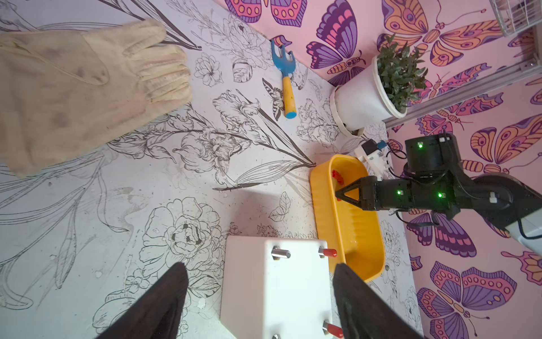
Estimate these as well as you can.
Q: The white box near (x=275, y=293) is the target. How far do I shift sideways and vertically to align?
A: Approximately 0.015 metres right and 0.118 metres down.
Q: The cream fabric glove is the target. How far do I shift sideways and vertically to align?
A: Approximately 0.218 metres left and 0.065 metres up.
